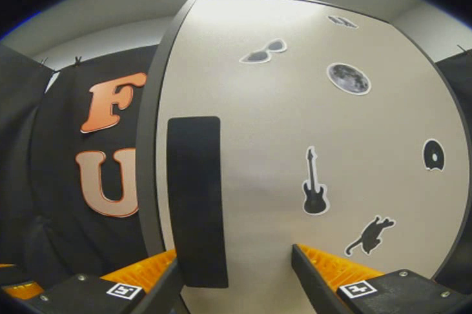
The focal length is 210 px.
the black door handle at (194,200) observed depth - 120mm
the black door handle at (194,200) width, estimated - 33mm
